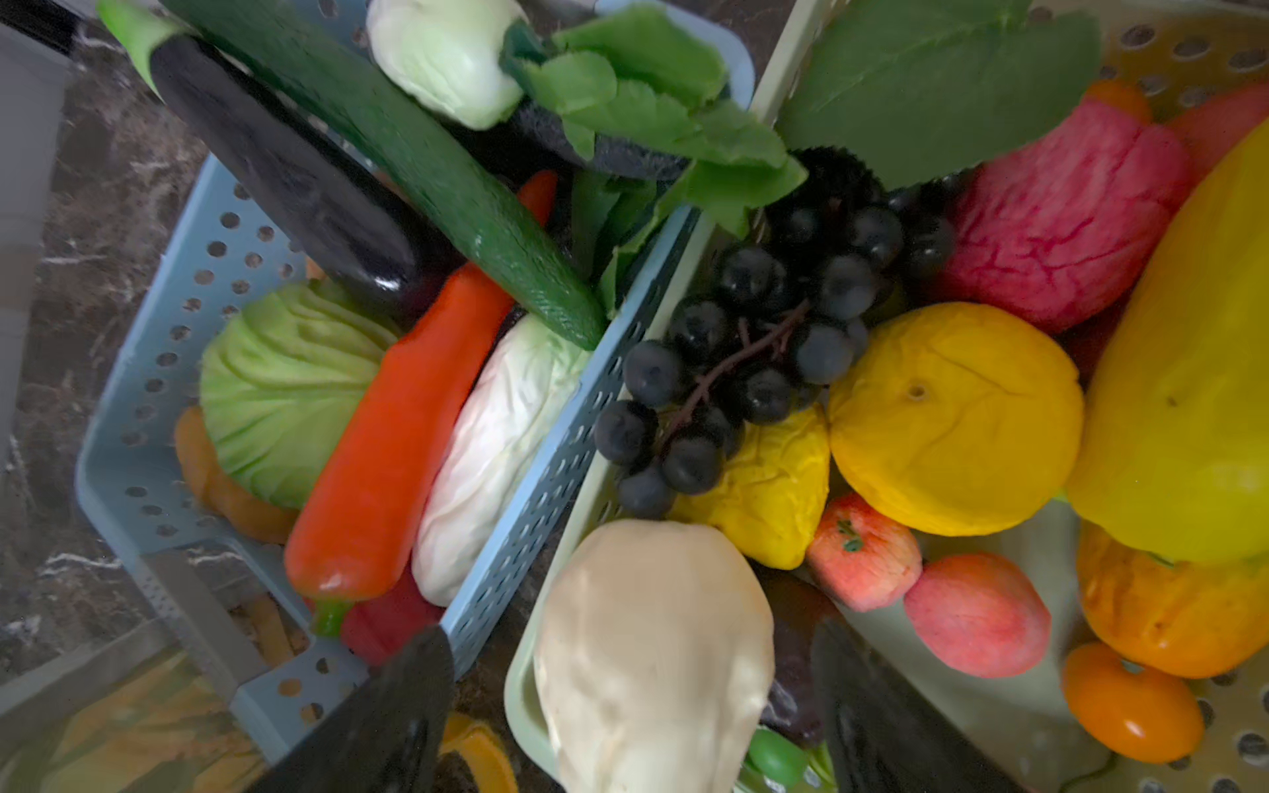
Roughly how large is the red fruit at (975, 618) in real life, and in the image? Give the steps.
Real span ≈ 3.9 cm
Edges: (929, 648), (1031, 584)
Span in the image = √((1031 - 929)² + (648 - 584)²) = 120 px
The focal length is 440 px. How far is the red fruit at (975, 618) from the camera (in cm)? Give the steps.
Depth = focal length × real span / span in the image = 440 × 3.9 / 120 = 14.3 cm
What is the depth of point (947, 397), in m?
0.126
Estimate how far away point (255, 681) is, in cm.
18.5
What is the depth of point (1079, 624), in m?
0.168
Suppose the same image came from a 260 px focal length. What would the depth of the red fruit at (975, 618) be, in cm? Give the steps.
Depth = focal length × real span / span in the image = 260 × 3.9 / 120 = 8.4 cm
